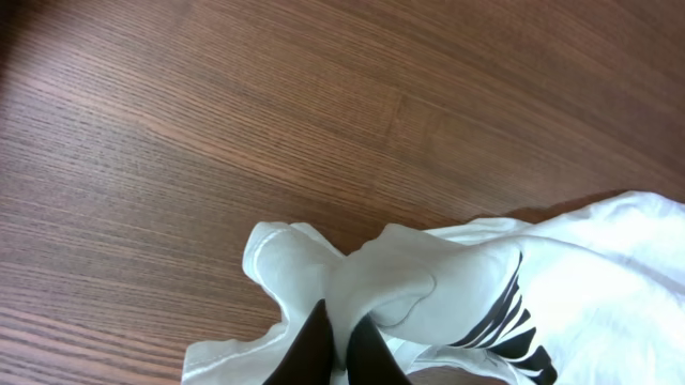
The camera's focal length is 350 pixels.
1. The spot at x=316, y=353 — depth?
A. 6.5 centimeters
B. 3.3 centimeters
A
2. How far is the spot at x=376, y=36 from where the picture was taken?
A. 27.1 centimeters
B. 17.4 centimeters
A
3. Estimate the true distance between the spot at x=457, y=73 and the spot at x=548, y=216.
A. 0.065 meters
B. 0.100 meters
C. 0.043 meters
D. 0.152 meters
D
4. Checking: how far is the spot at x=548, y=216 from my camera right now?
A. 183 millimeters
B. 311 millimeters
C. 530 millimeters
B
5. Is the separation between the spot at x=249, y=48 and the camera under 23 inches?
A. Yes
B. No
A
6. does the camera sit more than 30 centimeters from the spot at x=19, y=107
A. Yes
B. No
B
